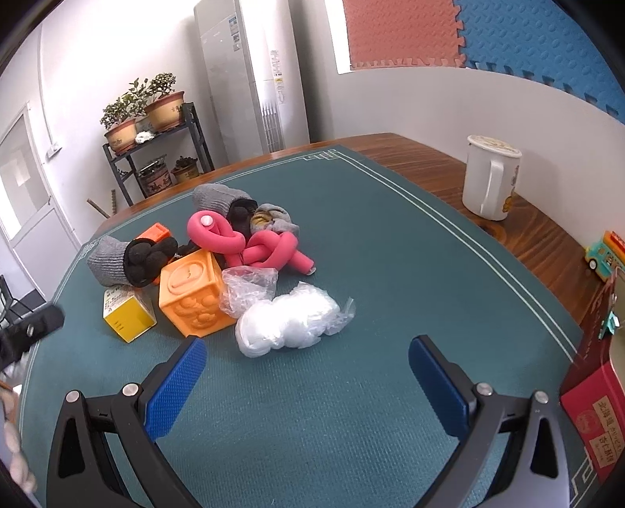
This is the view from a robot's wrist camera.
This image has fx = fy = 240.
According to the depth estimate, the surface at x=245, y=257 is 9.0 inches from the camera.
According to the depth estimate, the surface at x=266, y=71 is 36.1 inches from the camera.
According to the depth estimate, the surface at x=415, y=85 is 19.2 inches from the camera.
